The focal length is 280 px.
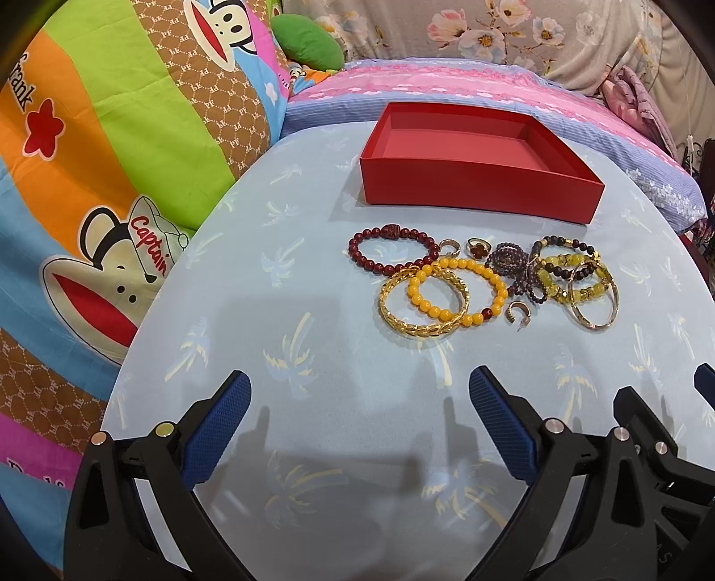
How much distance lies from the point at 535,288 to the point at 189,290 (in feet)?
0.957

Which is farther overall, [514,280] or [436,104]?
[436,104]

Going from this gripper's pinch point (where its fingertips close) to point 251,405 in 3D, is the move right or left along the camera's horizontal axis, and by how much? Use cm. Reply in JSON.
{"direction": "left", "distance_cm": 6.5}

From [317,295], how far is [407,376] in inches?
3.40

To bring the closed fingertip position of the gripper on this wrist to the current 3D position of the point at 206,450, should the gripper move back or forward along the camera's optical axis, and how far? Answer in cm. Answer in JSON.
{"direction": "back", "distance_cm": 6.2}

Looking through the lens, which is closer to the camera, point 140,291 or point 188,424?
point 188,424

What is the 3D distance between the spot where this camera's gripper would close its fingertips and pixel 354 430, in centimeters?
4.1

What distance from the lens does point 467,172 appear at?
20.6 cm

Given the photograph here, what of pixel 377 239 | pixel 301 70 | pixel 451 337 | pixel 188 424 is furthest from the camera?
pixel 301 70

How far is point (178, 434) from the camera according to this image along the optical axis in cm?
6.2

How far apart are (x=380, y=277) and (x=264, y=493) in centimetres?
16.4

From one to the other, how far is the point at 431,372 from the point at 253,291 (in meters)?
0.146

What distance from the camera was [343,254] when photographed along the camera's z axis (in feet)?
0.722

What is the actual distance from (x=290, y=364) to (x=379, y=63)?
121.7 cm

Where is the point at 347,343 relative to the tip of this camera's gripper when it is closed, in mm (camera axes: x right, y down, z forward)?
(-6, -1, 39)

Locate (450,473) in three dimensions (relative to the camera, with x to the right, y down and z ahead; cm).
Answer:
(4.8, 9.4, 11.3)

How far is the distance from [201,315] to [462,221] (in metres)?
0.238

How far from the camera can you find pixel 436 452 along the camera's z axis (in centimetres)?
12.2

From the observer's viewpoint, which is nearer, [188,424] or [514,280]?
[188,424]

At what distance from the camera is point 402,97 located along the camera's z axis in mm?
450

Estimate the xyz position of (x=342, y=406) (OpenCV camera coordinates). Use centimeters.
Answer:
(-0.8, 6.5, 14.5)

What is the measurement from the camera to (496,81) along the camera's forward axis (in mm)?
636

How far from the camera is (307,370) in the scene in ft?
0.531

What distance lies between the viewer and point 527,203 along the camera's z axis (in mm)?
213

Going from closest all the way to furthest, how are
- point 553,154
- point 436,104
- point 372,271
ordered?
point 372,271, point 553,154, point 436,104

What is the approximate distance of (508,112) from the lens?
1.055ft

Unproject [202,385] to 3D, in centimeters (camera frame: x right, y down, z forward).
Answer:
(-10.7, 6.5, 16.0)
